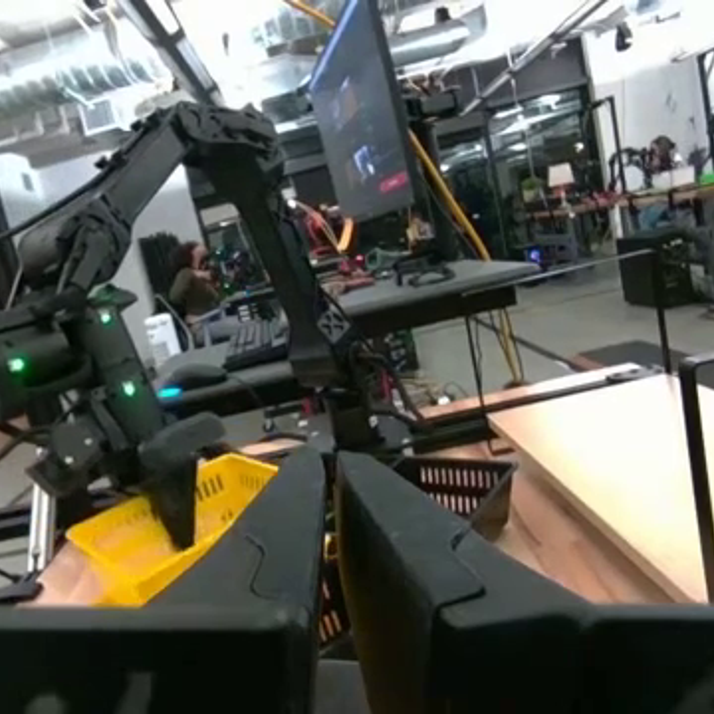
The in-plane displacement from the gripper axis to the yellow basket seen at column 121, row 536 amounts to 0.132 metres to the left and 0.256 metres down.
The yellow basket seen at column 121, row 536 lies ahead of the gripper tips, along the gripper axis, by 0.335 metres.
